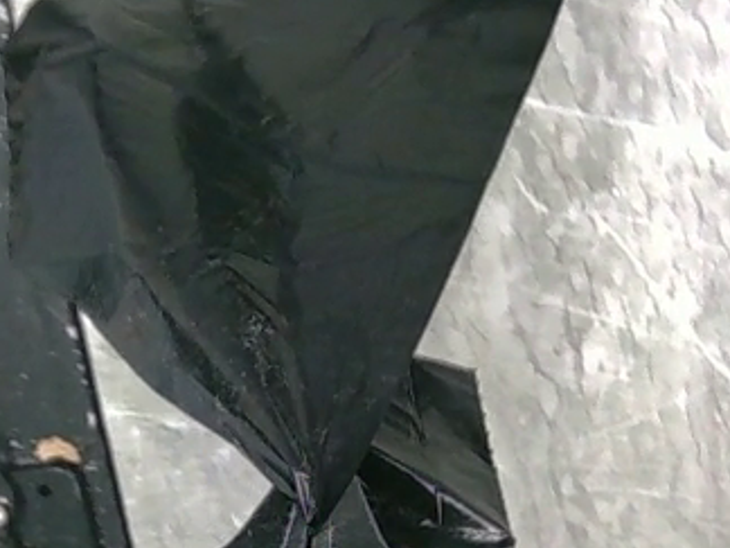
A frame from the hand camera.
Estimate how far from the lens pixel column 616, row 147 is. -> about 35.4 cm
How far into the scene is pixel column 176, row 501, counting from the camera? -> about 38.0 cm
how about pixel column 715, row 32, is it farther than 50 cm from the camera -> no
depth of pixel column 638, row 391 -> about 37.1 cm
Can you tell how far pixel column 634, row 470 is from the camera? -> about 37.6 cm
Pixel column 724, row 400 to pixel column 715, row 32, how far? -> about 14.7 cm
